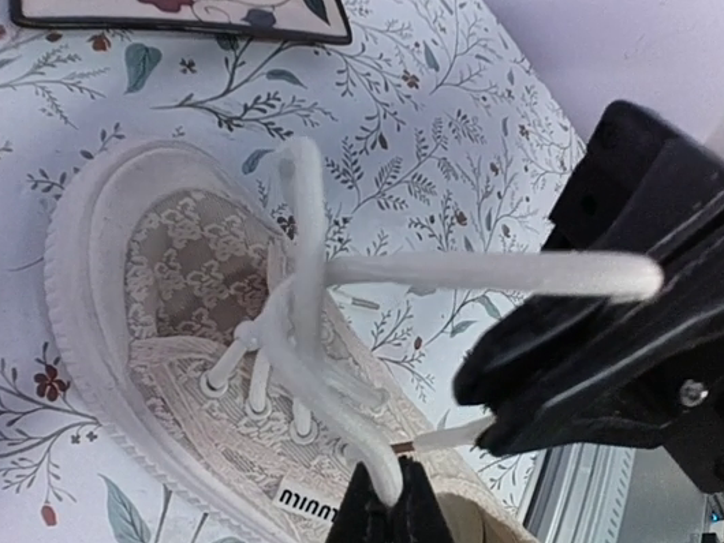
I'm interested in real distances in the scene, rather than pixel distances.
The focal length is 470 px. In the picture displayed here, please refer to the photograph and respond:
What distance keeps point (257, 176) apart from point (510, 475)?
0.809ft

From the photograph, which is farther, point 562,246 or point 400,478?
point 562,246

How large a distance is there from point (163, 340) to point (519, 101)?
0.446 metres

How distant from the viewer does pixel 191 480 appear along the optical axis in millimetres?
134

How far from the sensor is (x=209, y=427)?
0.133 m

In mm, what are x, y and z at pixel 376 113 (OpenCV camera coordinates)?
(9, -105, 300)

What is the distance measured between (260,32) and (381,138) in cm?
10.7

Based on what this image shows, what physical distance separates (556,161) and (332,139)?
31.0 cm

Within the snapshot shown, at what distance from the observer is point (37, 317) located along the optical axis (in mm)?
148

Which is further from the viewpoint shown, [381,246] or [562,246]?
[381,246]

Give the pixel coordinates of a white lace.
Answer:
[313, 238]

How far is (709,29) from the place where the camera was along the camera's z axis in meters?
0.407

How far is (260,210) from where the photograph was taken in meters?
0.169

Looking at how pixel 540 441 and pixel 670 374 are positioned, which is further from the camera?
pixel 670 374

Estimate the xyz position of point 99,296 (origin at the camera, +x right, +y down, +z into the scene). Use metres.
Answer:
(-0.079, 0.008, 0.125)

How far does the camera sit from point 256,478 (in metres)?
0.135

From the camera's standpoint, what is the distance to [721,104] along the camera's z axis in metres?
0.461

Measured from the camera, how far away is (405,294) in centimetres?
27.1
